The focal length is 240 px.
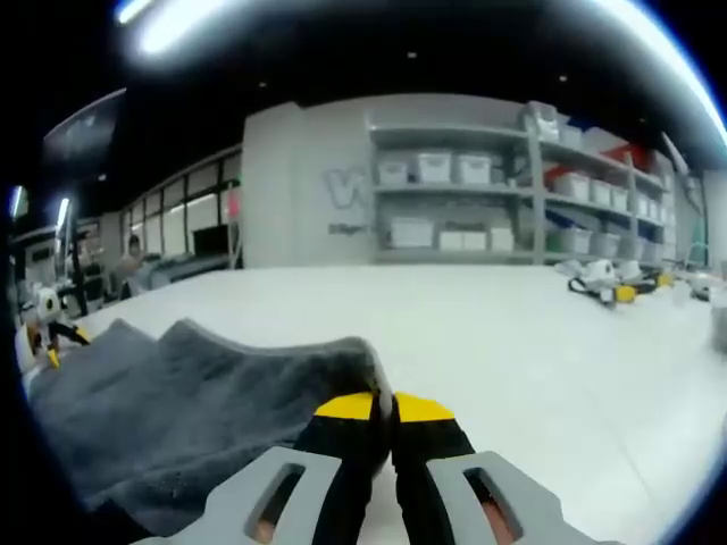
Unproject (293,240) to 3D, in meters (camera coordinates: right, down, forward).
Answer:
(-0.997, -0.499, 2.654)

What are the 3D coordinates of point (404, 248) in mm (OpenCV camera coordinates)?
(236, -322, 2202)

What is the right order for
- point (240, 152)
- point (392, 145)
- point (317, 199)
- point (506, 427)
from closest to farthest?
point (506, 427)
point (392, 145)
point (317, 199)
point (240, 152)

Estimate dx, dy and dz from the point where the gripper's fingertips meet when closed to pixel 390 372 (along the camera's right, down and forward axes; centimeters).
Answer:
(-0.1, 3.4, 10.0)

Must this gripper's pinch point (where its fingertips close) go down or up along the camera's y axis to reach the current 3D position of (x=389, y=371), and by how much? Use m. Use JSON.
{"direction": "down", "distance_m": 0.034}

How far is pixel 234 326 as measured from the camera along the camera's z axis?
34.4 centimetres

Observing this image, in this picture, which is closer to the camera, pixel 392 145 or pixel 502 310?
pixel 502 310

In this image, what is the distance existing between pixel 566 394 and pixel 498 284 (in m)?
0.45

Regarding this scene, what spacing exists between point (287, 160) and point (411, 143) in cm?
141.9

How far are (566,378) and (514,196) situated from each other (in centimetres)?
267.5

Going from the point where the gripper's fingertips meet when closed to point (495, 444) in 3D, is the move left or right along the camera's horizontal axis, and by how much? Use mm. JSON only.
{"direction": "right", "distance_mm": 68}

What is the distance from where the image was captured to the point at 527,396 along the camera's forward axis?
16.4 centimetres

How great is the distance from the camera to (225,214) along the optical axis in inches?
128.20

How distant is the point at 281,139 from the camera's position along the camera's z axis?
2337 millimetres

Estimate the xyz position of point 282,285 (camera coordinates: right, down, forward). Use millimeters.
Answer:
(-275, 7, 644)

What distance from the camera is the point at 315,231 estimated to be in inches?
103.63

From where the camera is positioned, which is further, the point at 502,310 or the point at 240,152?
the point at 240,152

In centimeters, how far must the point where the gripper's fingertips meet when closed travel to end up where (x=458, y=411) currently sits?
7.8

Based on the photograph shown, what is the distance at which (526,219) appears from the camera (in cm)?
229.2

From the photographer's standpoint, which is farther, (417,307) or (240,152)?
(240,152)

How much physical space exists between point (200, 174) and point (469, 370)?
16.083 ft

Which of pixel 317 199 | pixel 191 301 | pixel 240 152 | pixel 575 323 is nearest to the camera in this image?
pixel 575 323

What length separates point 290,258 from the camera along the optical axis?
8.835ft

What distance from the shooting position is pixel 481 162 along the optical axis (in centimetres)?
169.1

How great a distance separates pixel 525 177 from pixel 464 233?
1.14 metres

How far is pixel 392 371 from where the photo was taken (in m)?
0.23

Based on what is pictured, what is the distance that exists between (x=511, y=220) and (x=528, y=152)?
83.0 centimetres
